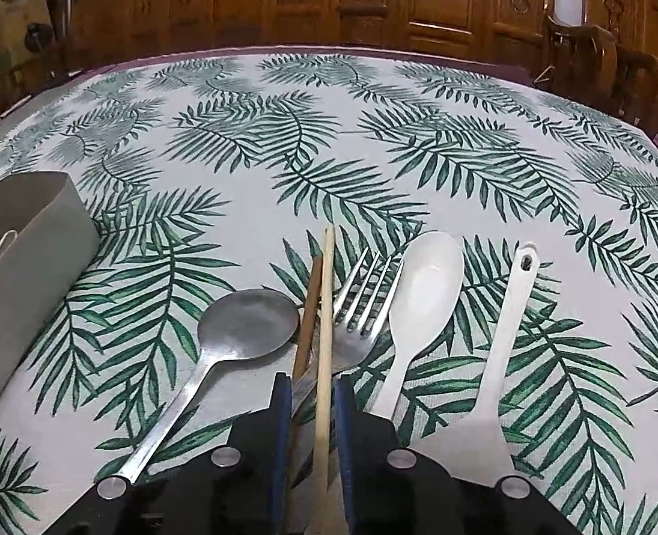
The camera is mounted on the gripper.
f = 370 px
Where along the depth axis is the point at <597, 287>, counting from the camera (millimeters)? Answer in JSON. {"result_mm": 185}
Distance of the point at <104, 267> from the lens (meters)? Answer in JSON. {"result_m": 0.20}
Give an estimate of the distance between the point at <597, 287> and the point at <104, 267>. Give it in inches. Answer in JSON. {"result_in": 12}
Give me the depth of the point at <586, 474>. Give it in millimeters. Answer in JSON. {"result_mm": 112}
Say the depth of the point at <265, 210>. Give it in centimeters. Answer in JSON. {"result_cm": 24}
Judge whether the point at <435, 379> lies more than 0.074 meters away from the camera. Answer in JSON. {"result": true}
